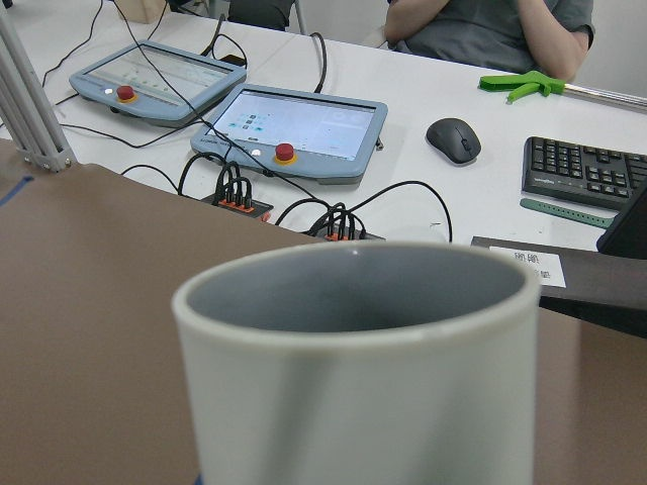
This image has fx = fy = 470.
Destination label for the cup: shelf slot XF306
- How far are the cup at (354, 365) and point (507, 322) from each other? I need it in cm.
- About 3.2cm
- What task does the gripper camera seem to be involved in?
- Possibly handling a cup
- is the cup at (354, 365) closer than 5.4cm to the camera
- No
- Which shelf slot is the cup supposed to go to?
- The cup is supposed to go to shelf slot XF306.
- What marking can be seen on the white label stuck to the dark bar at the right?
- The white label has small dark printed marks on it.
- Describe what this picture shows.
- A pale cup stands in the foreground on a brown surface, with a white table behind it holding two tablet-like control panels with red buttons, cables, a mouse and a keyboard, and a person sitting at the far side.
